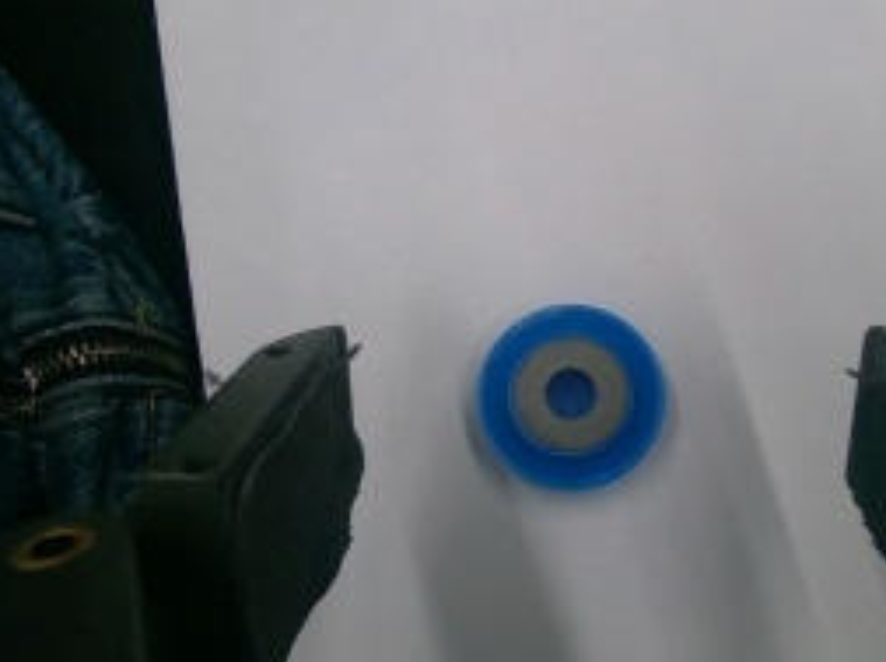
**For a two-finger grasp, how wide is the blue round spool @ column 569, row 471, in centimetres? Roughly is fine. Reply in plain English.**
From the image, the width of the blue round spool @ column 569, row 471 is estimated at 3 cm.

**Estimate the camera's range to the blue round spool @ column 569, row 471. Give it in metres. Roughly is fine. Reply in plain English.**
The blue round spool @ column 569, row 471 lies at roughly 0.12 m from the camera.

